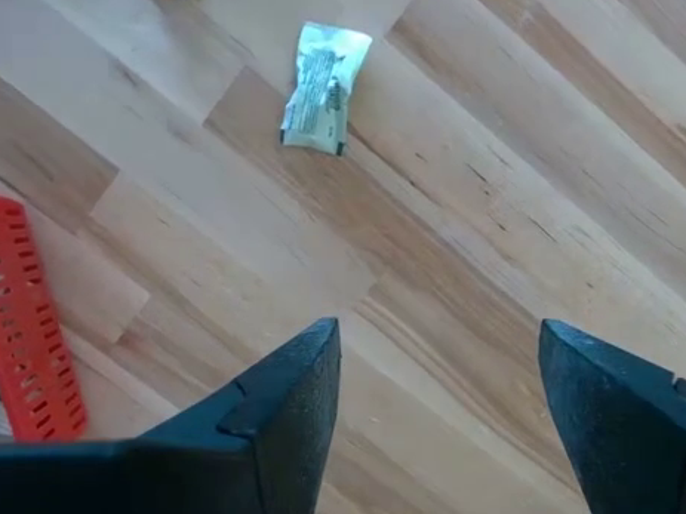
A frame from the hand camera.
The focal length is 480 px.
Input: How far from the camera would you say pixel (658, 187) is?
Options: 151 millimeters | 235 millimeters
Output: 235 millimeters
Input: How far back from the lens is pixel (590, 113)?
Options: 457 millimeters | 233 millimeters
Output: 233 millimeters
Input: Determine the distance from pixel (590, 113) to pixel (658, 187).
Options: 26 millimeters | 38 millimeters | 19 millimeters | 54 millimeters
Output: 54 millimeters
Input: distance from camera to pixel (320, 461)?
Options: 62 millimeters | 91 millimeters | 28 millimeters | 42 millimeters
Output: 91 millimeters
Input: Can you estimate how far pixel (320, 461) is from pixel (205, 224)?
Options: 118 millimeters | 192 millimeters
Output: 192 millimeters
